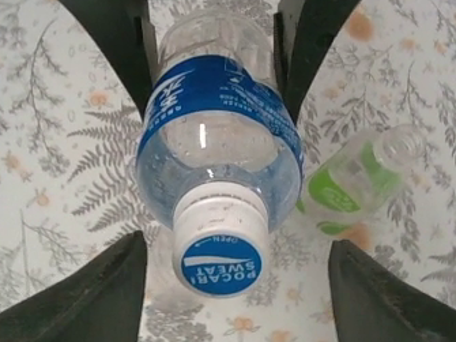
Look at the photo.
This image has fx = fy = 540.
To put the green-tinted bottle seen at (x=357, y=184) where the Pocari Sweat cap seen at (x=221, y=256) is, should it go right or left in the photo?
Left
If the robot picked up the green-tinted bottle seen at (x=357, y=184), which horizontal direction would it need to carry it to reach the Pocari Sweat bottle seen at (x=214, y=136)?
Left
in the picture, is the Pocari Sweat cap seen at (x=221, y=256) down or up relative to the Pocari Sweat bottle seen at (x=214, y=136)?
Down
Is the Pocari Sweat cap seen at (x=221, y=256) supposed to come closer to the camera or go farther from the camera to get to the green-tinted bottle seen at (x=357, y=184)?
Farther
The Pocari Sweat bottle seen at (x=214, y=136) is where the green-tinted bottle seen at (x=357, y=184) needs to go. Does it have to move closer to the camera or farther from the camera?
Closer
